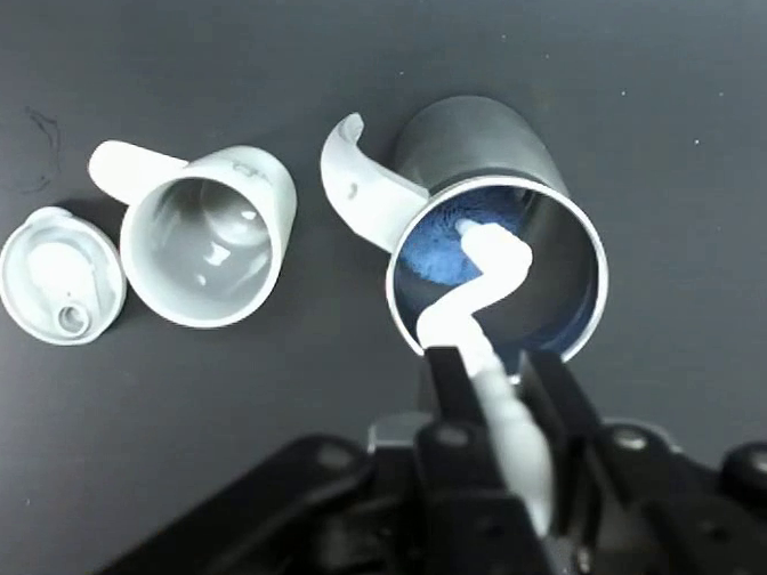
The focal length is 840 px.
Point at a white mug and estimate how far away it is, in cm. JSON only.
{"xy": [210, 205], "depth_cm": 55.1}
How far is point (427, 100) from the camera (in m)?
0.528
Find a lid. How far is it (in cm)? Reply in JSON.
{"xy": [58, 268], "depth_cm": 57.1}
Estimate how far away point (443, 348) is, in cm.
16.6
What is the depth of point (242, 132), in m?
0.543
